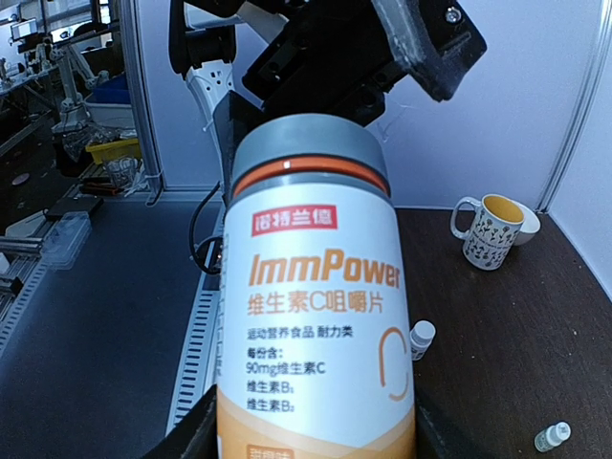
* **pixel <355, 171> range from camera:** 8 cm
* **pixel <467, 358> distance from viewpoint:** 41 cm
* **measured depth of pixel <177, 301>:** 47 cm
